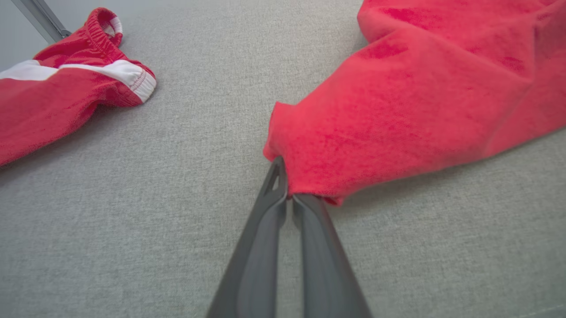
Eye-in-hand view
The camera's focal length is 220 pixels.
How far does the camera sit from the point at x=129, y=104? Roughly is fine.
Answer: 0.18 m
What's the range from the camera to the point at x=204, y=94? Roughly is fine.
Answer: 0.19 m
As seen in the photo, which lies farther from the camera: the point at x=183, y=16 or the point at x=340, y=43?
Answer: the point at x=183, y=16
Let me know the depth of the point at x=356, y=220. Roughly is fine.
Answer: 0.13 m
How far does the camera sit from the point at x=341, y=17? Roughly is fine.
Answer: 0.25 m
